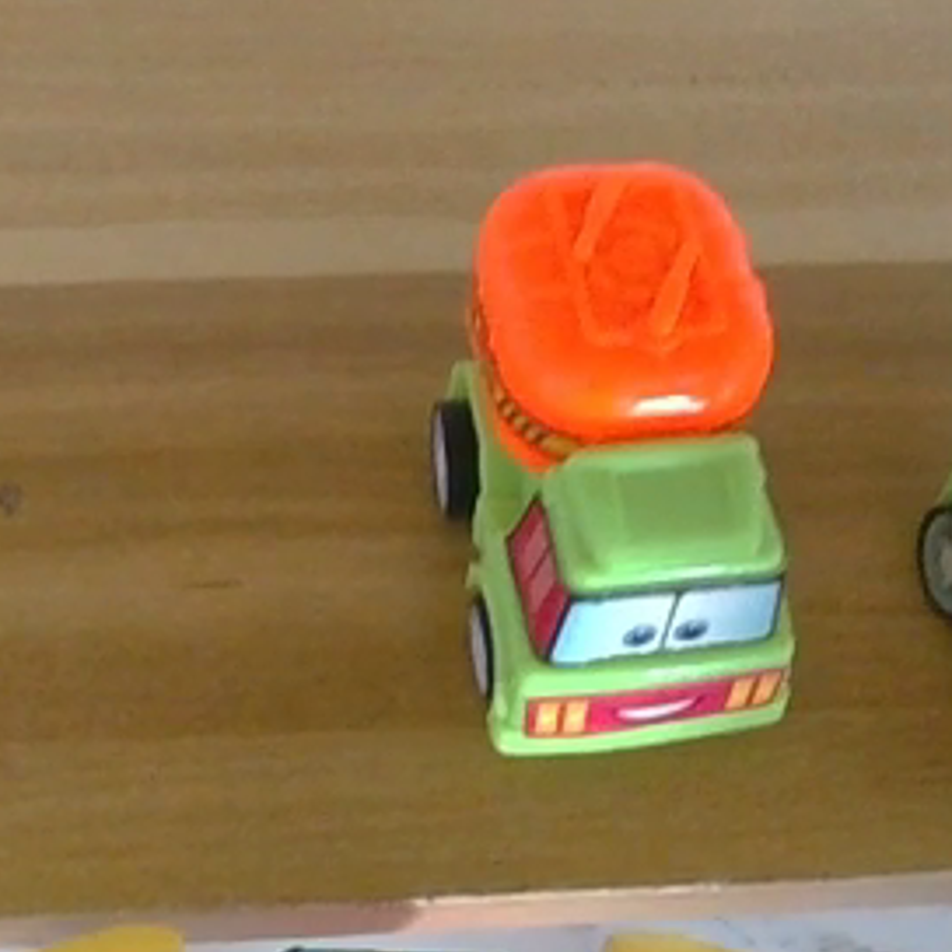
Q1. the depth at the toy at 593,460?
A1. Approx. 12.0cm

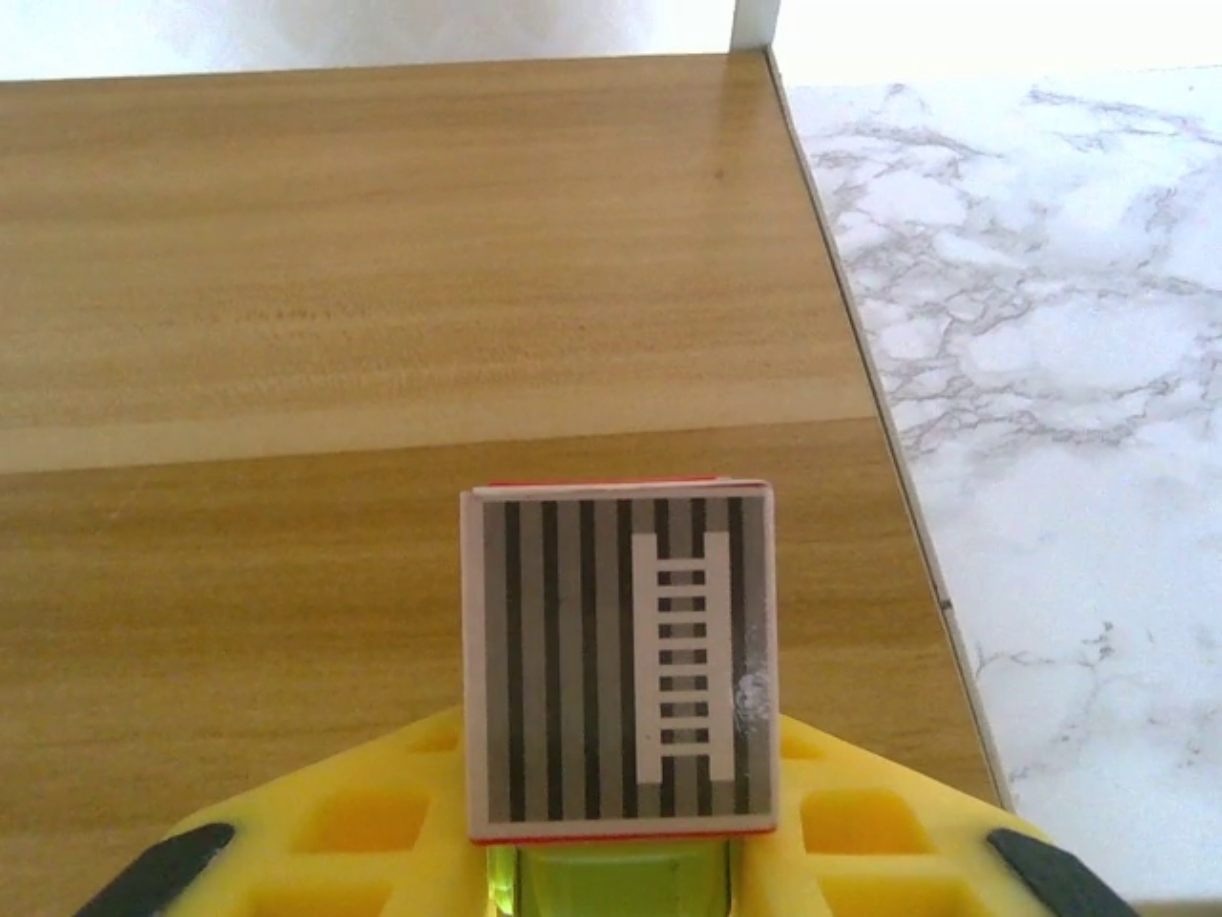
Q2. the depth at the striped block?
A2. Approx. 6.4cm

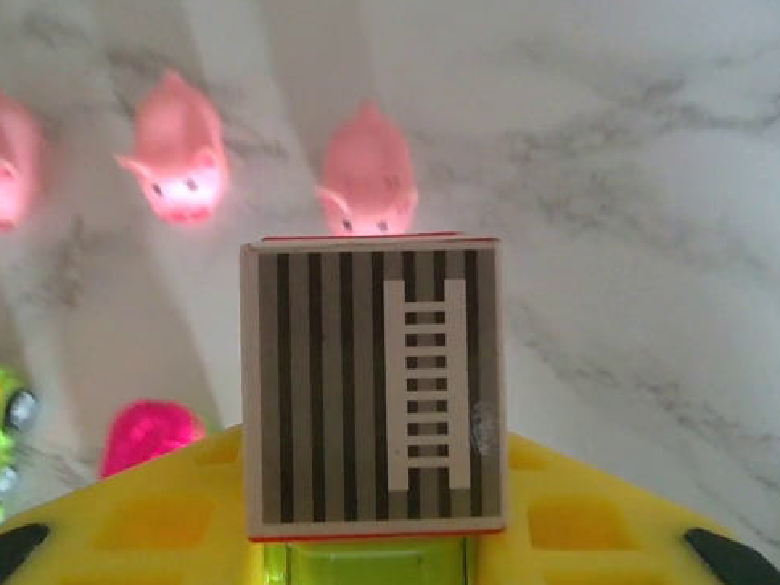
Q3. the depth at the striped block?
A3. Approx. 6.3cm

